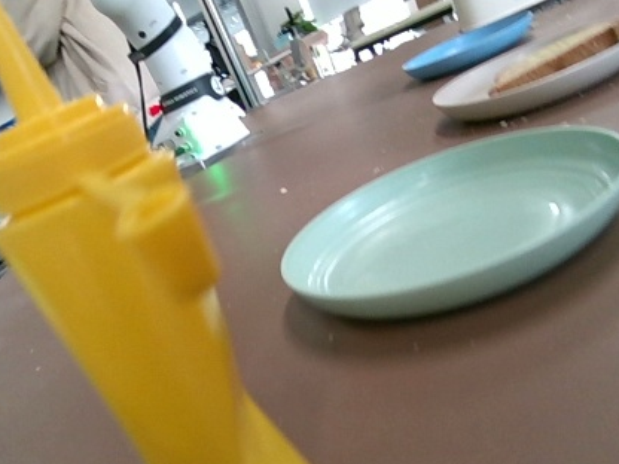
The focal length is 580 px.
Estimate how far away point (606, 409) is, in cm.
18.4
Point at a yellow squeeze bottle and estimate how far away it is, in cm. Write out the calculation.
Pixel: (165, 359)
Opposite edges: (66, 347), (212, 249)
Size in the image = √((212 - 66)² + (347 - 249)²) = 176 px
True size ≈ 3.8 cm
Depth = focal length · true size / size in the image = 580 · 3.8 / 176 = 12.5 cm
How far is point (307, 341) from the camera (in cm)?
31.1
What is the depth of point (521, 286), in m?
0.267
